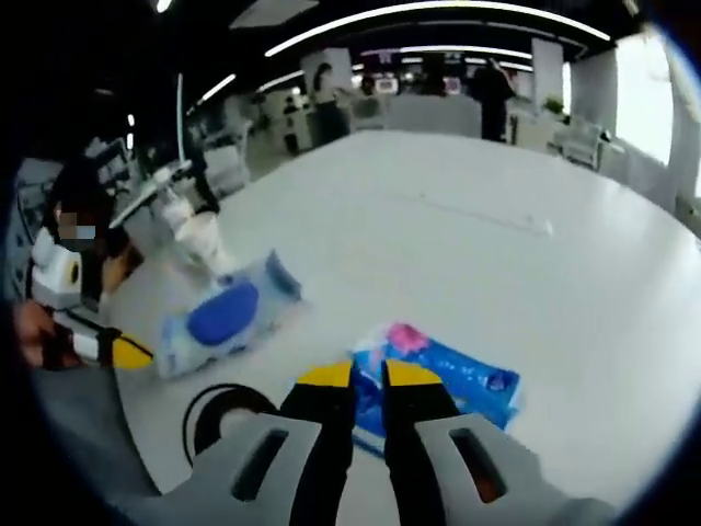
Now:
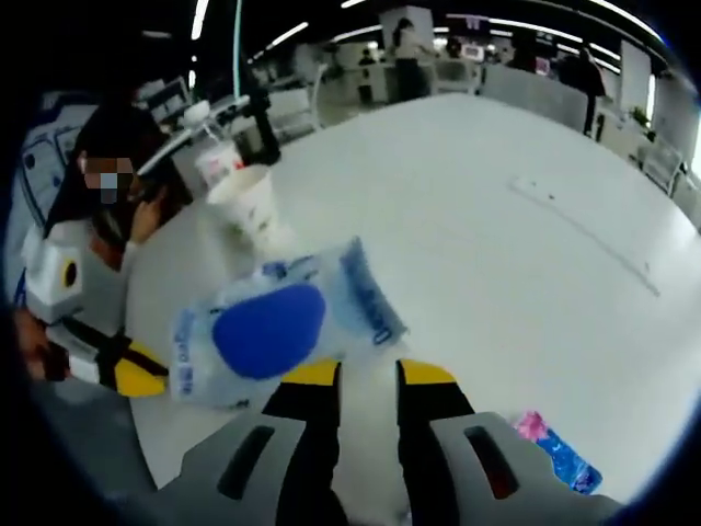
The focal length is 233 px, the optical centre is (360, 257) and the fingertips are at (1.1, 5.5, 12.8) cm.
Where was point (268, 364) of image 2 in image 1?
[226, 333]
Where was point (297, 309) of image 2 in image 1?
[240, 299]
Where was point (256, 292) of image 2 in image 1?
[214, 294]
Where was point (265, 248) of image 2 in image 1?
[217, 269]
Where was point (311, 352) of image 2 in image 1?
[251, 321]
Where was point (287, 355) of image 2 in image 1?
[236, 326]
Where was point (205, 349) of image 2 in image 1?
[183, 337]
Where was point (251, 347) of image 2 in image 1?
[214, 326]
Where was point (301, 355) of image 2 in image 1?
[246, 324]
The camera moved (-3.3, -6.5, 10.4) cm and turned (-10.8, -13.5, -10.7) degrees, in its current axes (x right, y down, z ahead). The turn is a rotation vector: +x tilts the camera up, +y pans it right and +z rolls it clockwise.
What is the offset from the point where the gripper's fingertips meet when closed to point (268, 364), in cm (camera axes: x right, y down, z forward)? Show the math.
In image 1: (226, 333)
Lens distortion: significant, but it mostly cancels in the depth
With the camera's turn undone = (226, 333) rotated by (10.8, 13.5, 10.7) degrees = (288, 264)
Disparity in y = 264 − 364 = -100 px
Pixels from centre = 264 − 257 = 7 px
Depth = (focal length × move down − pixels from centre × move ahead) / disparity = (233 × (-6.5) − 7 × 10.4) / (-100) = (-1514.5 − 72.8) / (-100) = -1587.3 / (-100) = 15.9 cm
Right of the camera ≈ -7.2 cm
Down from the camera ≈ 8.5 cm
Offset = (right, down, depth) − fingertips = (-7.2, 8.5, 15.9) − (1.1, 5.5, 12.8) = (-8.3, 3.0, 3.1) cm
Would closing now pinch that exact spot? no
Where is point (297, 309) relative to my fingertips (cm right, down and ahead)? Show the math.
In image 1: (240, 299)
Lens distortion: significant, but it mostly cancels in the depth
With the camera's turn undone = (240, 299) rotated by (10.8, 13.5, 10.7) degrees = (302, 237)
Disparity in y = 237 − 309 = -72 px
Pixels from centre = 237 − 257 = -20 px
Depth = (focal length × move down − pixels from centre × move ahead) / disparity = (233 × (-6.5) − (-20) × 10.4) / (-72) = (-1514.5 − (-208)) / (-72) = -1306.5 / (-72) = 18.1 cm
Right of the camera ≈ -5.1 cm
Down from the camera ≈ 4.2 cm
Offset = (right, down, depth) − fingertips = (-5.1, 4.2, 18.1) − (1.1, 5.5, 12.8) = (-6.2, -1.3, 5.3) cm
Would closing now pinch that exact spot? no
